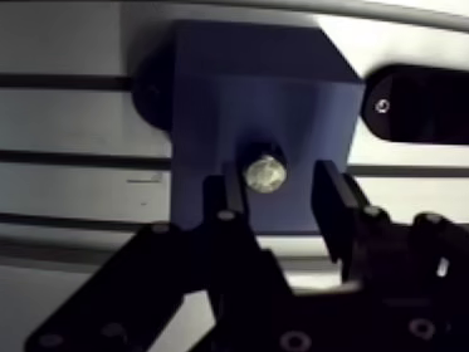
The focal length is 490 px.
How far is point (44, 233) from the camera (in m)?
0.31
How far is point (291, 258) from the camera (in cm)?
32.3
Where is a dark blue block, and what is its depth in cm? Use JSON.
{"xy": [268, 86], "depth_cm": 18.0}
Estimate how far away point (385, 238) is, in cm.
11.8
